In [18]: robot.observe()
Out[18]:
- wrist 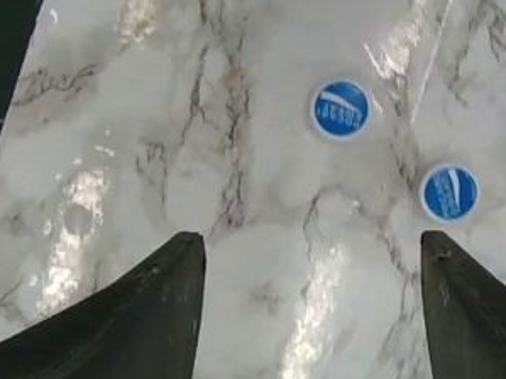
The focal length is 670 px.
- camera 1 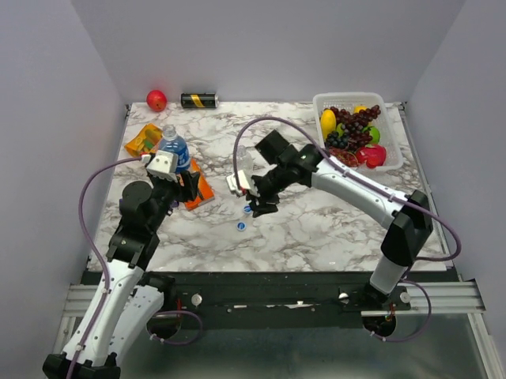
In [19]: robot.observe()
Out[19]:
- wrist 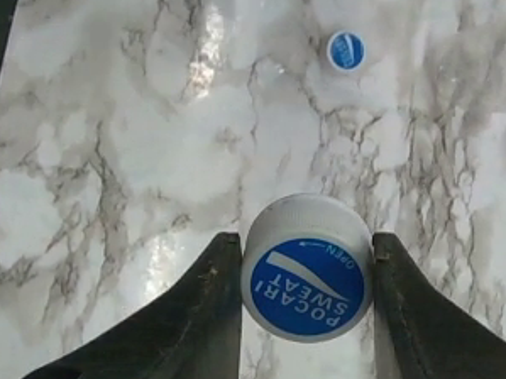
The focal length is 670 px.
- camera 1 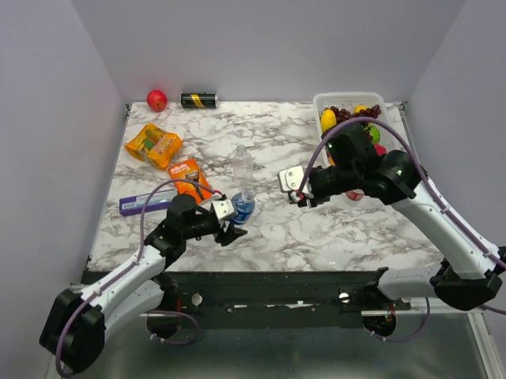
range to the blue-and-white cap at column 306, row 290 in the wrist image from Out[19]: 139 mm
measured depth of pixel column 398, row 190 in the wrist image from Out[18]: 313 mm
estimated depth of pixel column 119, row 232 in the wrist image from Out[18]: 322 mm
